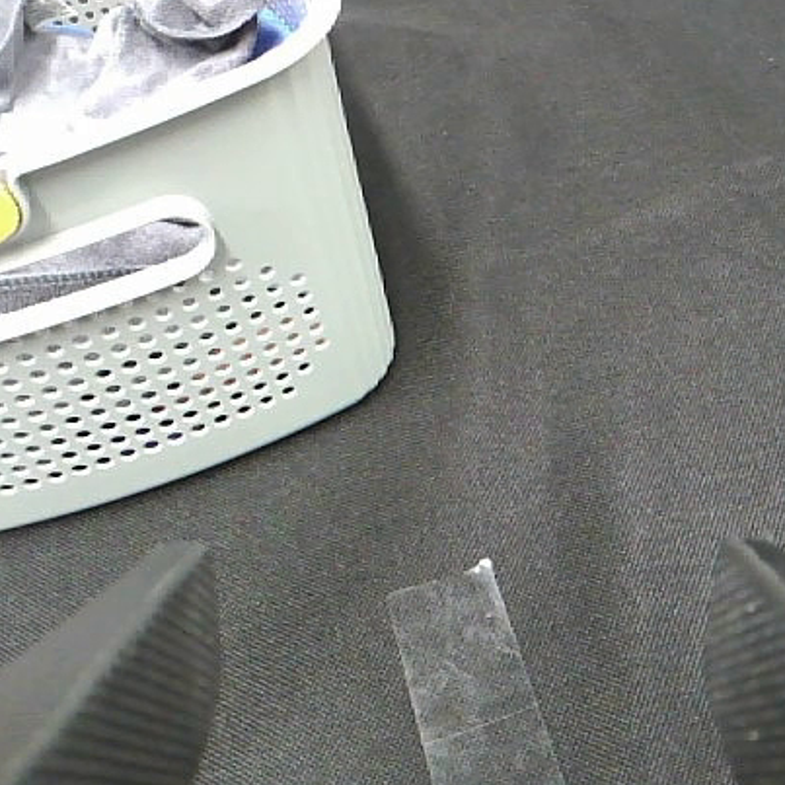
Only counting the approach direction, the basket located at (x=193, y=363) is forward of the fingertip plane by 26.0 centimetres.
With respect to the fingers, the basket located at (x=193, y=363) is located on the left.
